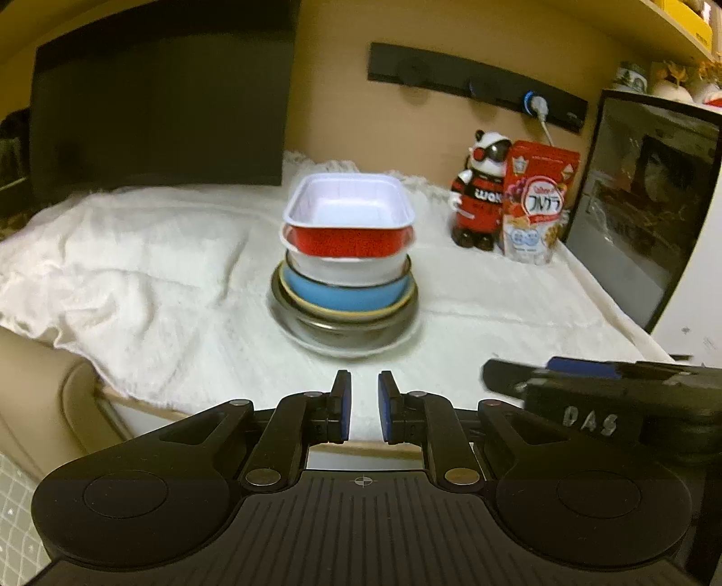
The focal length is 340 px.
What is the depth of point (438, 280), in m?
0.539
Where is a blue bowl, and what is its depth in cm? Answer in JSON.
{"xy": [343, 297], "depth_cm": 32.9}
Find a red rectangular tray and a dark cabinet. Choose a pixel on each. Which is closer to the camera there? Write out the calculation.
Red rectangular tray: pixel (349, 238), depth ≈ 28.8 cm
Dark cabinet: pixel (645, 203), depth ≈ 41.6 cm
Comparison: 28.8 < 41.6
Closer to the camera: red rectangular tray
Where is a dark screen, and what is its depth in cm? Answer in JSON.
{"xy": [157, 112], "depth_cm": 51.1}
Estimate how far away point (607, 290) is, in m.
0.503
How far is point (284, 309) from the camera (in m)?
0.345
